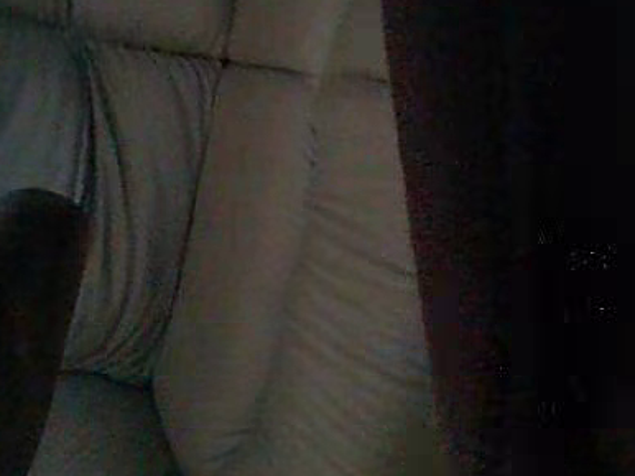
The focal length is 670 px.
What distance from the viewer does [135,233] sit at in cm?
86.6

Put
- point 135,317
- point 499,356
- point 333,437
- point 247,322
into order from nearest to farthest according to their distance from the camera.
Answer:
point 499,356, point 333,437, point 247,322, point 135,317

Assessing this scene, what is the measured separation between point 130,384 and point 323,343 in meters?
0.455

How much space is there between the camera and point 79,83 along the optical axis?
0.858 meters

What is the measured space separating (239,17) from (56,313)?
2.698 ft

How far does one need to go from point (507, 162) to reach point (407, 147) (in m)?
0.012

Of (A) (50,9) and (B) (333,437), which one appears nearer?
(B) (333,437)

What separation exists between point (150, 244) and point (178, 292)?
0.251 feet

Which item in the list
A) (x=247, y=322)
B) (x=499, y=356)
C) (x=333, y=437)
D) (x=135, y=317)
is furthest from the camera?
(x=135, y=317)

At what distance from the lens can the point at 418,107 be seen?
0.078 meters

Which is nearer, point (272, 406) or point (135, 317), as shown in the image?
point (272, 406)

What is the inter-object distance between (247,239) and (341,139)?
7.76 inches

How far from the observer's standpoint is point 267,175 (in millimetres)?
731

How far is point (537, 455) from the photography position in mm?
78

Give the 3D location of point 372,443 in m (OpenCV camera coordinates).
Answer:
(0.044, 0.171, 0.576)

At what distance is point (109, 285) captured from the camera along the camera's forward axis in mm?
874

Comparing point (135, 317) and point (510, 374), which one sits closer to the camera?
point (510, 374)

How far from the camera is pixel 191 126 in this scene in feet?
2.849

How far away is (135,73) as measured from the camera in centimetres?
87.2

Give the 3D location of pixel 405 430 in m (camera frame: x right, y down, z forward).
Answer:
(0.071, 0.159, 0.572)

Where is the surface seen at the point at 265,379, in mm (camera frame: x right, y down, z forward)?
(-57, 150, 719)

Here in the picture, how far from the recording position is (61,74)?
849 mm
